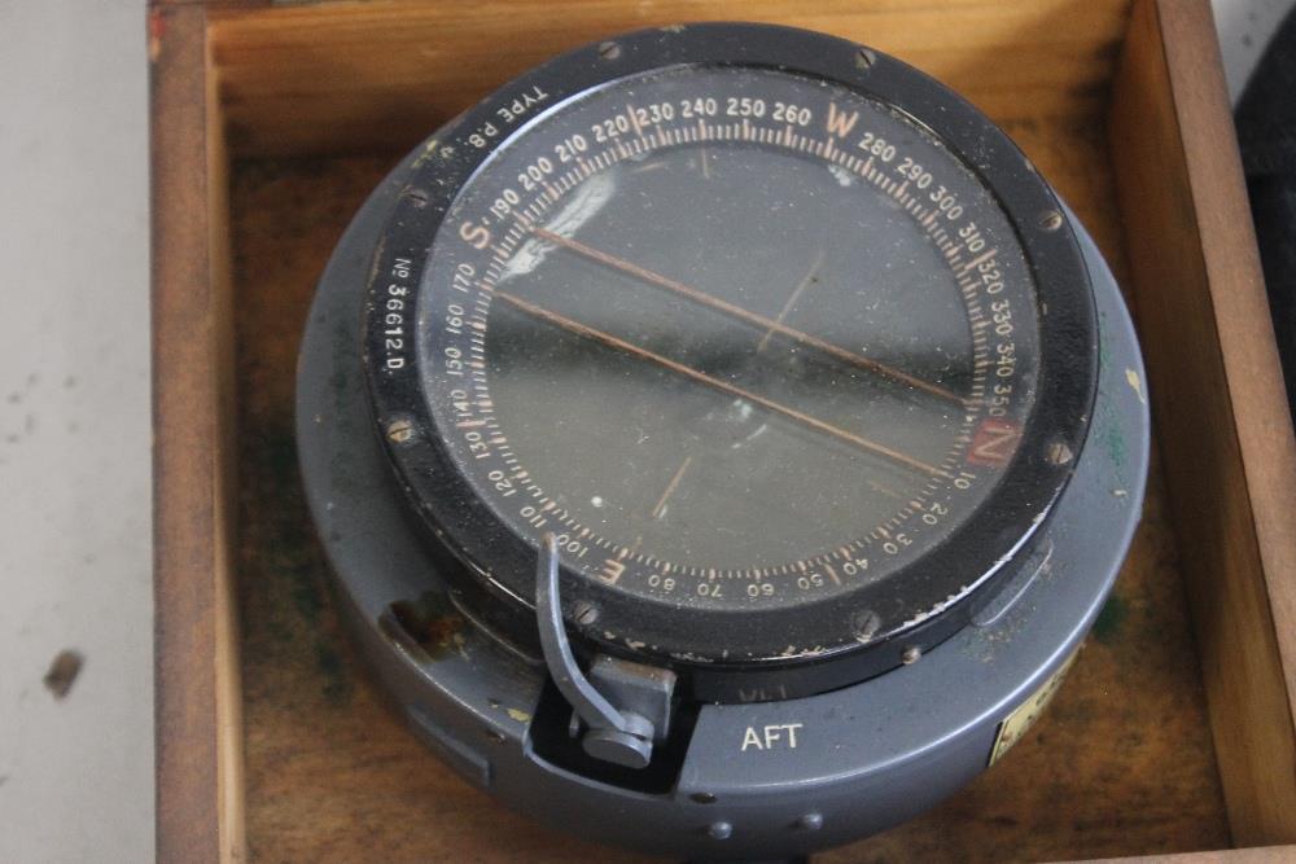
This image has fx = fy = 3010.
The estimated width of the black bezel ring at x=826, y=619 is 12.9cm.
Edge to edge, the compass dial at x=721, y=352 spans 13.2cm.
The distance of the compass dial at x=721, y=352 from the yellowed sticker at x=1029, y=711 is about 8.7cm.
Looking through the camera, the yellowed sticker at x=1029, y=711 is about 55.5cm away.
